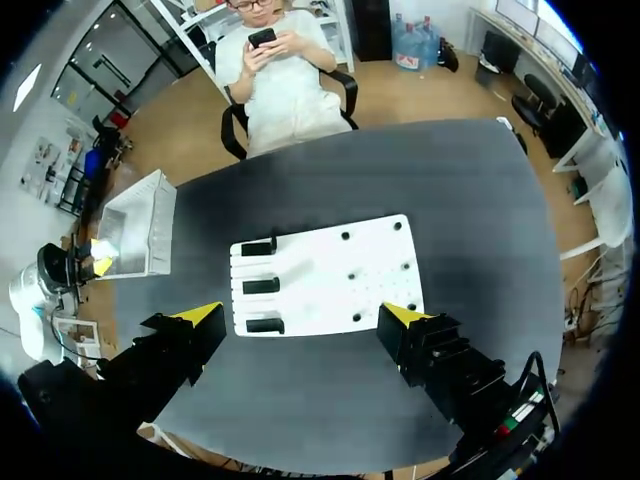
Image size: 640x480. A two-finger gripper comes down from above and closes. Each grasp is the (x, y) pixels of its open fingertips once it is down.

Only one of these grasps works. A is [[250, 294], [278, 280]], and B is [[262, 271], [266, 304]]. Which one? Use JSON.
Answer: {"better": "B", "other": "finger_hits_object"}

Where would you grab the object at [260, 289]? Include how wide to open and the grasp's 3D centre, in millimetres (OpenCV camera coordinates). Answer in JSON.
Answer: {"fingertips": [[266, 274], [268, 300]], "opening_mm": 42, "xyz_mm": [-63, 84, 319]}

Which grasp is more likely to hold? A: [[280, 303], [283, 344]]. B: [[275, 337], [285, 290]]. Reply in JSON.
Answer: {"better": "A", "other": "blocked"}

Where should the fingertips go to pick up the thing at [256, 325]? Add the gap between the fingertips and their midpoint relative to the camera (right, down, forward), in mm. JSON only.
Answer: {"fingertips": [[268, 311], [271, 337]], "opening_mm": 42, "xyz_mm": [-58, 139, 297]}

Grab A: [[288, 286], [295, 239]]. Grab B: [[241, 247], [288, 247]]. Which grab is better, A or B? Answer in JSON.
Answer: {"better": "B", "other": "misses"}

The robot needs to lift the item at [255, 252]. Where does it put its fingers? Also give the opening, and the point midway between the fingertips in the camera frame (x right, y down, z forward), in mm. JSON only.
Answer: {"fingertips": [[263, 238], [264, 263]], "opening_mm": 41, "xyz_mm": [-71, 27, 332]}

